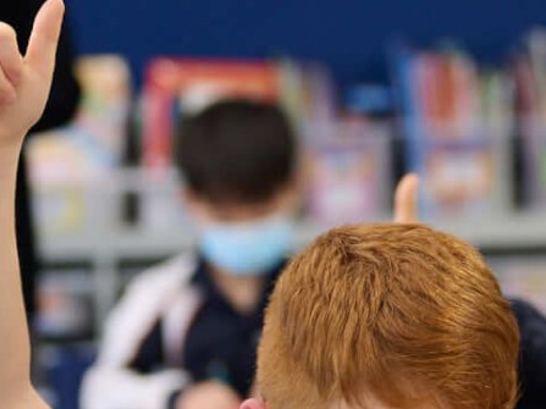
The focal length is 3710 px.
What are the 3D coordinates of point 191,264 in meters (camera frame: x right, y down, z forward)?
(-0.14, 0.10, 6.33)

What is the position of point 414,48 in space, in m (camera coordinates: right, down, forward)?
(0.38, -0.42, 9.91)

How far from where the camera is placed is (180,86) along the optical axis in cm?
931

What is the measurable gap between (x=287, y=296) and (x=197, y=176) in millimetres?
3864

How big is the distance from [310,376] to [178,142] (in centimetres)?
426

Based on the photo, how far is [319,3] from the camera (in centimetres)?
986

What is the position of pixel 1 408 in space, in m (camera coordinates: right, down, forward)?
(-0.15, 0.12, 2.12)

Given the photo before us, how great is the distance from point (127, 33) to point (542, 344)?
7.00 metres

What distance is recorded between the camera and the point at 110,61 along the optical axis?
9.62m

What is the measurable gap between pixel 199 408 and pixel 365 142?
3.90 m

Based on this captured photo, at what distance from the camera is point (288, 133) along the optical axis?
20.4 feet

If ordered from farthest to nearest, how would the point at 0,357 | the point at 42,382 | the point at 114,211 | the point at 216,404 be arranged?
the point at 114,211
the point at 42,382
the point at 216,404
the point at 0,357

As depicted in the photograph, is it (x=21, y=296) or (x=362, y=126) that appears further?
(x=362, y=126)

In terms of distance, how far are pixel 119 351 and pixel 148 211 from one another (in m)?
2.89

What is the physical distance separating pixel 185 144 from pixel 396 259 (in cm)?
389

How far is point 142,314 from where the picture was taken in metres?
6.26

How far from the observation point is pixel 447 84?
30.5 feet

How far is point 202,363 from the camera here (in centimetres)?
609

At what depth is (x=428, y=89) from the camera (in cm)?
928

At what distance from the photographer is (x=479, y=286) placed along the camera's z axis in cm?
225

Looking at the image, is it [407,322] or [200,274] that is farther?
[200,274]

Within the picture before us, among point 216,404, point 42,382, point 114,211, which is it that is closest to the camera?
point 216,404

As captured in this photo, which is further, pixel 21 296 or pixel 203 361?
pixel 203 361
